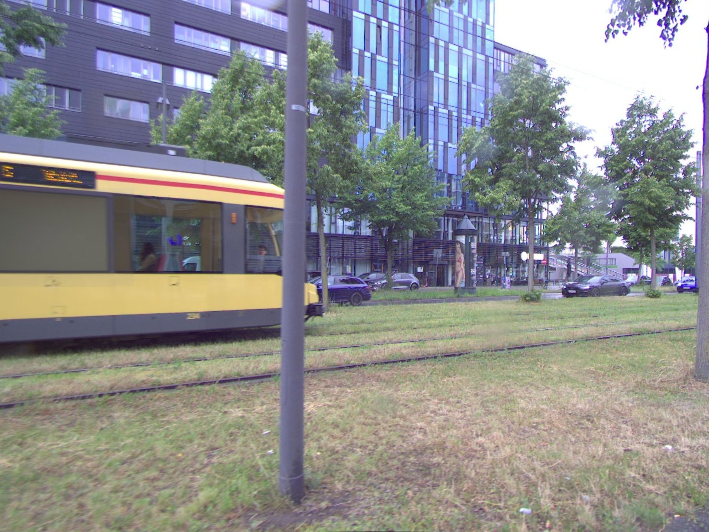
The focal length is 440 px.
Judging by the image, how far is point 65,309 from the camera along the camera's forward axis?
701 cm

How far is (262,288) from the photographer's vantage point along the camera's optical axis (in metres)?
8.44

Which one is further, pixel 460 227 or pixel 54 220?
pixel 460 227

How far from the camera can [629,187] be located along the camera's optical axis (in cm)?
2260

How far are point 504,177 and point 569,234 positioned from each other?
19.3m

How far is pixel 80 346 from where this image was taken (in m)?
7.34

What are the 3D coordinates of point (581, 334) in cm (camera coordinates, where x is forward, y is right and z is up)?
(904, 485, -140)

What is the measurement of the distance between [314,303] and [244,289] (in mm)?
1508

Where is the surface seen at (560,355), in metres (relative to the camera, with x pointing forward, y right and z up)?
(6.93, 3.37, -1.41)

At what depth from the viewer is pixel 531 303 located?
17.1 m

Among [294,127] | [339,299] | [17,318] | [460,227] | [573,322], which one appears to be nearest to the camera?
[294,127]

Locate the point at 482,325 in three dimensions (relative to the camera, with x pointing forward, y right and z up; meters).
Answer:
(10.18, 3.05, -1.36)

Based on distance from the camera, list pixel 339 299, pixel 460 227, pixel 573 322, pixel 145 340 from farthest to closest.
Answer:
pixel 460 227 > pixel 573 322 > pixel 339 299 > pixel 145 340

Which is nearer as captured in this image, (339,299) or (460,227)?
(339,299)

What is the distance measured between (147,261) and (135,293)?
54cm

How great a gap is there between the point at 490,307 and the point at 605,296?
911 cm

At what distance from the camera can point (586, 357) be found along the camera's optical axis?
649 centimetres

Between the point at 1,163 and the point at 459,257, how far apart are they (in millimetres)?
25990

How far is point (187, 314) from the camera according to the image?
7.81m

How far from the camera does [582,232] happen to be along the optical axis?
36278 mm

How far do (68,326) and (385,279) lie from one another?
23.6m

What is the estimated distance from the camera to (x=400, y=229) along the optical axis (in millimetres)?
26967

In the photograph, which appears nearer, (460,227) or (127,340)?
(127,340)
